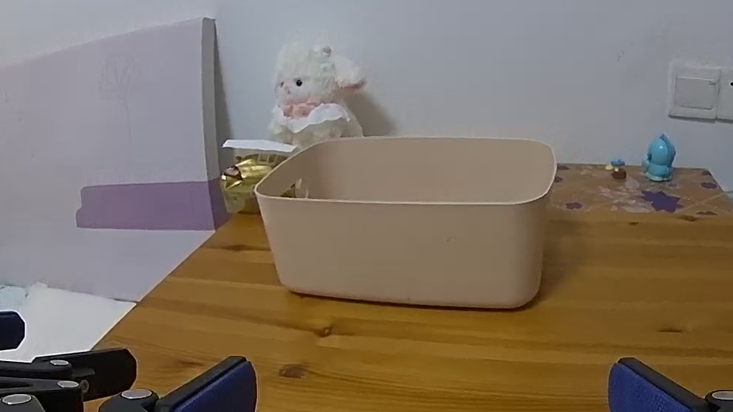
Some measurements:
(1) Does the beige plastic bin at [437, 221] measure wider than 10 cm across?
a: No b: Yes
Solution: b: Yes
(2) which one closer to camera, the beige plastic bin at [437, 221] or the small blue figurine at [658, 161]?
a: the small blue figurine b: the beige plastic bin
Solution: b: the beige plastic bin
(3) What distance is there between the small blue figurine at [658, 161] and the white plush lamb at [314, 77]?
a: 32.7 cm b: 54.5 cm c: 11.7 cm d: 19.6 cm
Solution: b: 54.5 cm
